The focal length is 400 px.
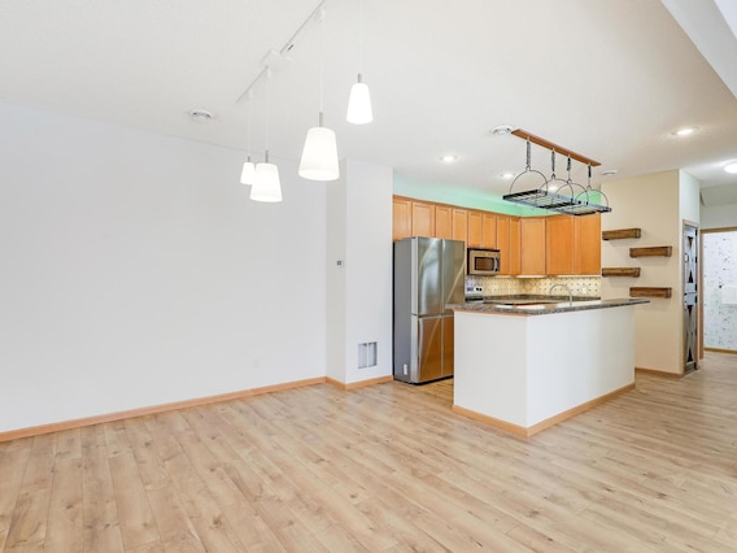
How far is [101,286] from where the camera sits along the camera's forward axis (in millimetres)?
3481

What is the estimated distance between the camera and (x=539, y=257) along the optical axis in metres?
6.87

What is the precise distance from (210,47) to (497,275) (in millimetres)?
5727

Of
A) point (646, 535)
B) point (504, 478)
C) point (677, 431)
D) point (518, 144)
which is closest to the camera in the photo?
point (646, 535)

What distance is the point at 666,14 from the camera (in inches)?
83.9

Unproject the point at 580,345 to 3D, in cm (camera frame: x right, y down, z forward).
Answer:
(203, 66, 388)

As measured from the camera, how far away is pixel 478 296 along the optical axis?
6458 millimetres

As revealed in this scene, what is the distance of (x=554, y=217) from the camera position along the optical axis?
22.3 feet

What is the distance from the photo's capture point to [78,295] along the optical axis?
3.37 metres

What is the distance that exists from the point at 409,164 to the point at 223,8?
3.14 meters

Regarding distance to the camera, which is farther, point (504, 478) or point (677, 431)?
point (677, 431)

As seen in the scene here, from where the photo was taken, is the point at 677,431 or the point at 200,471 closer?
the point at 200,471

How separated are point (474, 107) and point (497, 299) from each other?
163 inches

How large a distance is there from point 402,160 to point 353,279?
5.04 feet

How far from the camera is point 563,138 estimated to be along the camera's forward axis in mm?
3933

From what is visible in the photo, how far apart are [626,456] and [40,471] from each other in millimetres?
4058

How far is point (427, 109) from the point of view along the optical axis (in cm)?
331

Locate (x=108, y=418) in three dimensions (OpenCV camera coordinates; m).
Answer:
(-2.32, 1.27, 3.49)

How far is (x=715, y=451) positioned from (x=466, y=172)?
370cm

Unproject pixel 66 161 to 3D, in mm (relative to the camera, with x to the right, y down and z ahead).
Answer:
(-2588, -986, 3338)

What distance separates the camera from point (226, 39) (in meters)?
2.30

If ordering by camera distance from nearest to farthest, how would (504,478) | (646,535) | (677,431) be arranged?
(646,535) → (504,478) → (677,431)

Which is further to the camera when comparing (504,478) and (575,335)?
(575,335)
